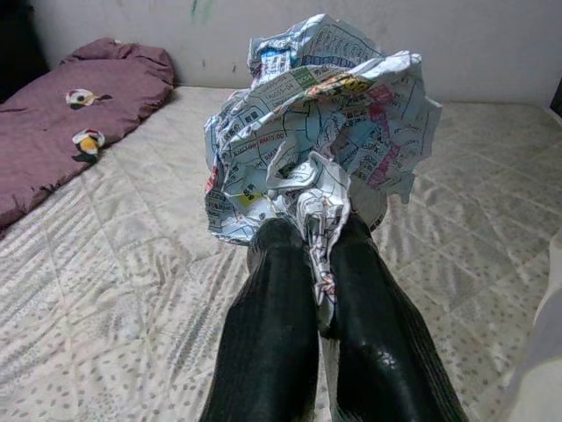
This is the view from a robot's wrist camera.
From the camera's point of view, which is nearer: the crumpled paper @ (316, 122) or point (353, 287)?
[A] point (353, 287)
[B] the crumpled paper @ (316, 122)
[A] point (353, 287)
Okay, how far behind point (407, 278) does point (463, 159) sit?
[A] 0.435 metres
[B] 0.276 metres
[B] 0.276 metres
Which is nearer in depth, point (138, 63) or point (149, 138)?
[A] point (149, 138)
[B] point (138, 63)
[A] point (149, 138)
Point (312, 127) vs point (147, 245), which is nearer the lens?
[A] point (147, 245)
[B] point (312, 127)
[B] point (312, 127)
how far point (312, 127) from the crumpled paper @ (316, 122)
0.002 metres.
